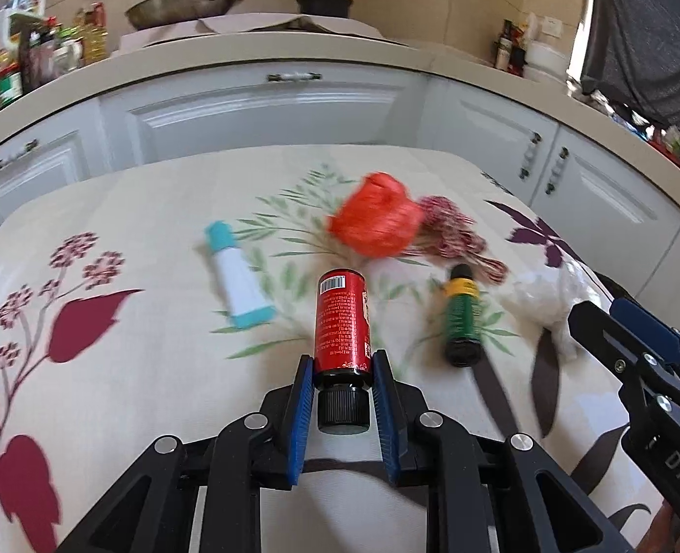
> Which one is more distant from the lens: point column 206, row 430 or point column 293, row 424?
Point column 206, row 430.
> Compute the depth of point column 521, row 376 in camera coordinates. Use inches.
Around 5.8 inches.
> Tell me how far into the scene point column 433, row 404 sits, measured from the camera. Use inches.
Around 5.3 inches.
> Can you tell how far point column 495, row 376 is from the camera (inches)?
Around 5.8 inches.
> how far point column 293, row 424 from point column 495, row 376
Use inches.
Around 4.9 inches.
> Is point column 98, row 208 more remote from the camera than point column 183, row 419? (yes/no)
Yes.
